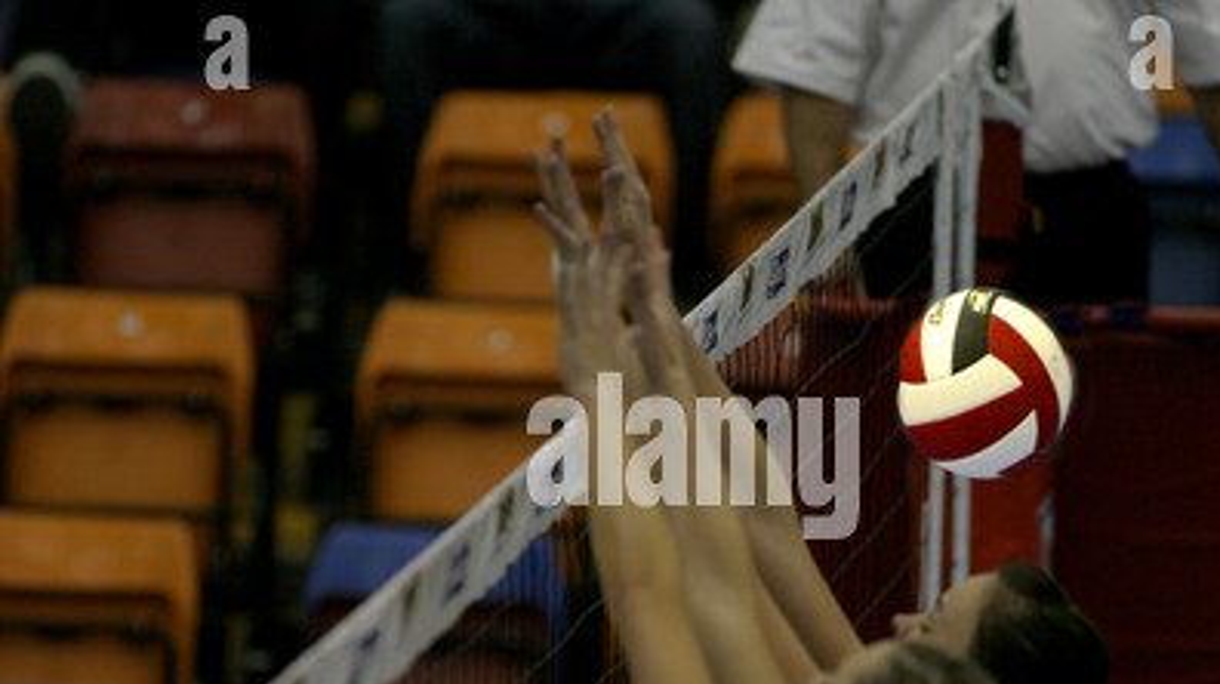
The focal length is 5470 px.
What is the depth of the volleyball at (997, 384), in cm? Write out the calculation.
Edge pixels: (985, 288), (985, 480)
True size ≈ 25.8 cm
Size in pixels = 480 - 288 = 192 px
Distance from the camera = focal length · true size / size in pixels = 5470 · 25.8 / 192 = 735.0 cm
